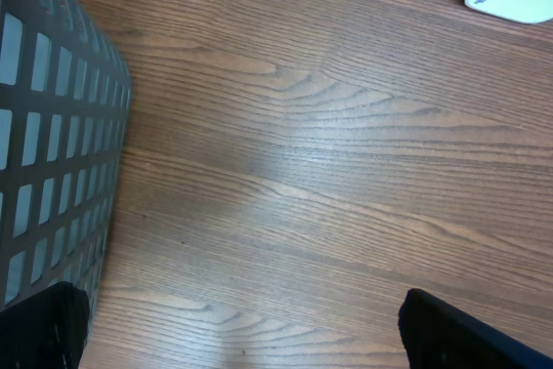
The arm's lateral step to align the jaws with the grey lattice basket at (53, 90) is 97mm left.
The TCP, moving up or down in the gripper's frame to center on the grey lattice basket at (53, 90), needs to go 41mm up.
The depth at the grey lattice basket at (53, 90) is 171mm.
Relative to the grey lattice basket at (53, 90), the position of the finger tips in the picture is lower.
